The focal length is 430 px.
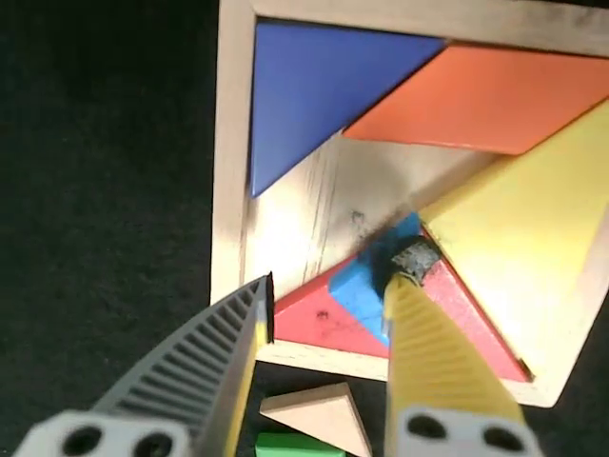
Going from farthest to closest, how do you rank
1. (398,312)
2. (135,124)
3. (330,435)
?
(330,435)
(135,124)
(398,312)

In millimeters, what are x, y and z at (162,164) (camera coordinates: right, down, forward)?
(-40, -18, 132)

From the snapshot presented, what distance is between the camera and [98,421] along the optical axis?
0.072 m

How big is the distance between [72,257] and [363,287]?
0.099 metres

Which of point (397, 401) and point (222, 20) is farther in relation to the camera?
point (222, 20)

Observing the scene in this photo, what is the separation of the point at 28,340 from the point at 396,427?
0.504 feet

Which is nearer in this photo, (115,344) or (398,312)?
(398,312)

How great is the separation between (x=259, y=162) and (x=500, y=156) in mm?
66

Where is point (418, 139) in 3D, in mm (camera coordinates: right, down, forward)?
(33, -22, 115)

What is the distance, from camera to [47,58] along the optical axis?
0.124 metres

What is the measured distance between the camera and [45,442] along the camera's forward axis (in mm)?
68

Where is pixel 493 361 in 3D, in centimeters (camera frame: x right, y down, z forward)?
(6.5, 4.5, 14.1)

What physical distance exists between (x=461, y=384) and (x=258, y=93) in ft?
0.270

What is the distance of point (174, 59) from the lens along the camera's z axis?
0.393 ft

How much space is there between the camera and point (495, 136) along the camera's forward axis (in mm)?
113

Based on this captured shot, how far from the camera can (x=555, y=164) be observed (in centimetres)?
11.5

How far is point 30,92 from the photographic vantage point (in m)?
0.128

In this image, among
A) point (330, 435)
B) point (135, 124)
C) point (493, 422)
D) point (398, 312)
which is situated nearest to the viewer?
point (493, 422)

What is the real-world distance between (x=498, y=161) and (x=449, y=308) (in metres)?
0.047

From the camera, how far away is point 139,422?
0.073m

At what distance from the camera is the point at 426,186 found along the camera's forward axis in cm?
12.4

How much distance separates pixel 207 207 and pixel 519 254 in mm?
94

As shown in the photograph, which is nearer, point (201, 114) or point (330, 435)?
point (201, 114)
